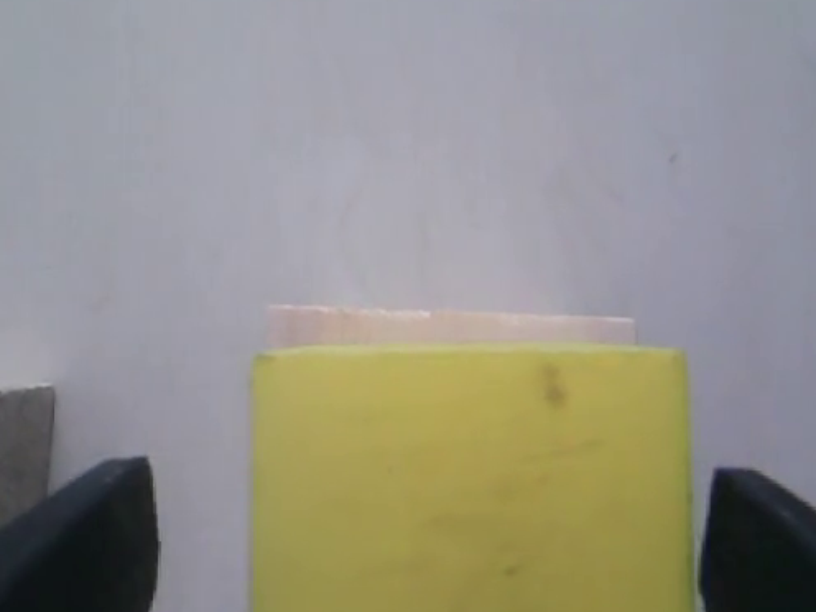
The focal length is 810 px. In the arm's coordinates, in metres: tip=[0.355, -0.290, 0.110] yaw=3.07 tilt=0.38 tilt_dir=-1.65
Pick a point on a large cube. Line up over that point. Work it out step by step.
Large cube: at (451, 324)
Going straight down, the gripper lands at: (442, 522)
Offset right in the picture ≈ 0.003 m
Offset up in the picture ≈ 0.029 m
Picture right, in the arm's axes = (cos(yaw), sin(yaw)) = (cos(3.07), sin(3.07)) = (-0.997, 0.072)
Picture up, in the arm's axes = (-sin(yaw), cos(yaw)) = (-0.072, -0.997)
Move = offset right · picture right + offset up · picture up = 0.003 · (-0.997, 0.072) + 0.029 · (-0.072, -0.997) = (-0.005, -0.029) m
New position = tip + move = (0.355, -0.290) + (-0.005, -0.029) = (0.350, -0.319) m
Length of the move = √((-0.005)² + (-0.029)²) = 0.029 m
Lined up already (within 0.02 m)? 0.029 ≥ 0.02, so no
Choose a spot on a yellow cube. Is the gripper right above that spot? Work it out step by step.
Yellow cube: at (468, 543)
Going straight down, the gripper lands at: (442, 522)
Offset right in the picture ≈ 0.003 m
Offset up in the picture ≈ 0.000 m
Picture right, in the arm's axes = (cos(yaw), sin(yaw)) = (cos(3.07), sin(3.07)) = (-0.997, 0.072)
Picture up, in the arm's axes = (-sin(yaw), cos(yaw)) = (-0.072, -0.997)
Move = offset right · picture right + offset up · picture up = 0.003 · (-0.997, 0.072) + 0.000 · (-0.072, -0.997) = (-0.003, 0.000) m
New position = tip + move = (0.355, -0.290) + (-0.003, 0.000) = (0.352, -0.290) m
Length of the move = √((-0.003)² + 0.000²) = 0.003 m
Lined up (within 0.02 m)? 0.003 < 0.02, so yes
